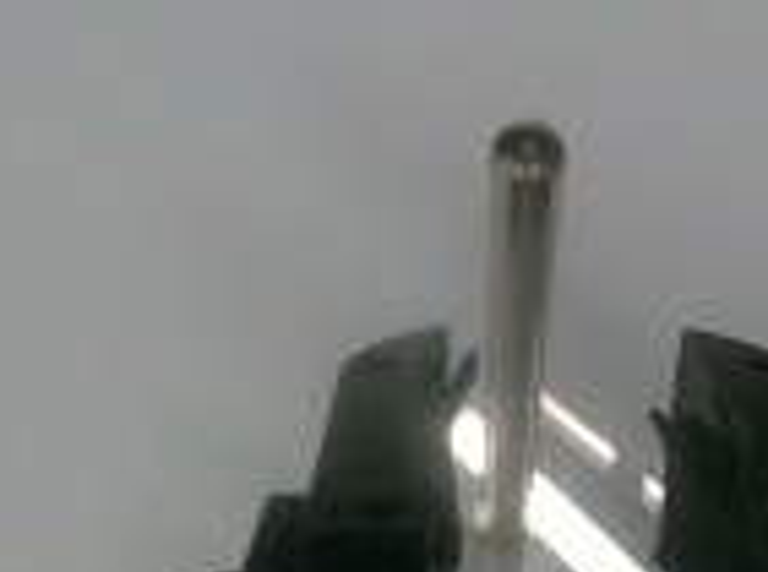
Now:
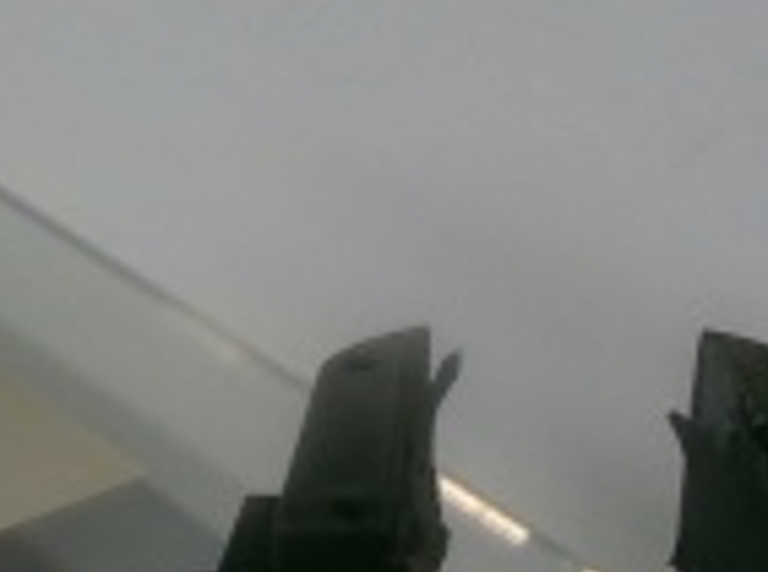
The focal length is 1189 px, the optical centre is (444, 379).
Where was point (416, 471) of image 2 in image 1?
on the gripper
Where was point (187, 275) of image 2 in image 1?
out of view
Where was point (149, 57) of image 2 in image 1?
out of view
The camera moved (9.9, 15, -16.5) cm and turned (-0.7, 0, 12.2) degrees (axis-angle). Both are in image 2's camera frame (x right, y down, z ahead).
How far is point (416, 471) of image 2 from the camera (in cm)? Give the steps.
In image 1: it moves with the camera, so can't triangulate
Depth by eye ≈ 8.8 cm
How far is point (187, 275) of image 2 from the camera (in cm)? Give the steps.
In image 1: out of view, so can't triangulate
Depth by eye ≈ 24.8 cm
